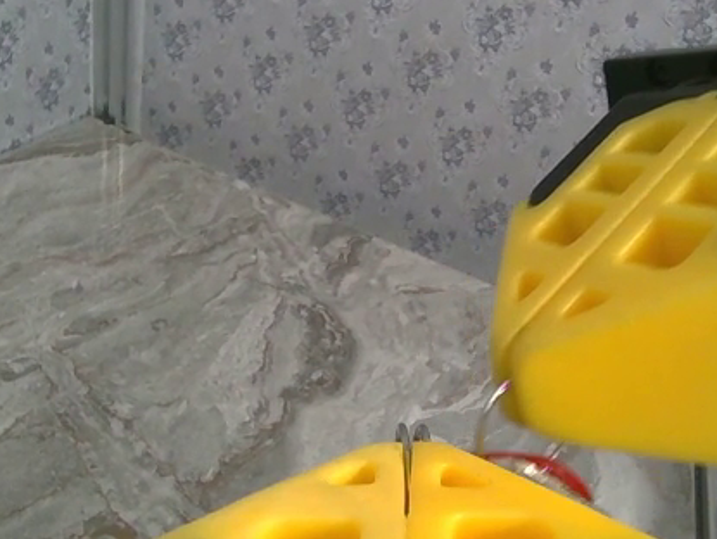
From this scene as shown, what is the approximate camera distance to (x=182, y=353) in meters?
0.534

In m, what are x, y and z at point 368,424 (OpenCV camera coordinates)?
(0.008, 0.115, 0.515)

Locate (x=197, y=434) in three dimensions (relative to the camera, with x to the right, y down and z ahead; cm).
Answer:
(-11.0, 11.3, 48.0)

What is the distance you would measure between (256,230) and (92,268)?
0.525ft

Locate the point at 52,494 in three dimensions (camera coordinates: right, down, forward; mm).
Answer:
(-184, 135, 425)

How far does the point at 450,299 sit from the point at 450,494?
585 mm

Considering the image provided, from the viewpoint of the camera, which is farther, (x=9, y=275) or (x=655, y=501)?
(x=9, y=275)

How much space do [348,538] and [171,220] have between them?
2.054 ft

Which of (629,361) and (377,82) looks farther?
(377,82)

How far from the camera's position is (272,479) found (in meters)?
0.463

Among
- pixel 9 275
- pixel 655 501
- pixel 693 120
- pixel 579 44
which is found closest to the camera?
pixel 693 120

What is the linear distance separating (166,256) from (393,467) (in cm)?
56.8

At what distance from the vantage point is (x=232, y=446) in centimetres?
47.7

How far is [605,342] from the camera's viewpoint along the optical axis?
0.091 metres

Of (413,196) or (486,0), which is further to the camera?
(413,196)

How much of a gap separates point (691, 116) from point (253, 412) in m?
0.433

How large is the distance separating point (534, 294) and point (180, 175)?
67.5 cm

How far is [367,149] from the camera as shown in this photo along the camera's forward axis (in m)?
0.752

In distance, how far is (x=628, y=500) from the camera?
0.508 meters

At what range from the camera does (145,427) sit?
47.5 centimetres

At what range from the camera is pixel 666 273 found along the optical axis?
0.295ft

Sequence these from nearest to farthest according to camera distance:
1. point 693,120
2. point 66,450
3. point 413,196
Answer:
1. point 693,120
2. point 66,450
3. point 413,196

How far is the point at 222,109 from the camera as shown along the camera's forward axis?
2.635 ft
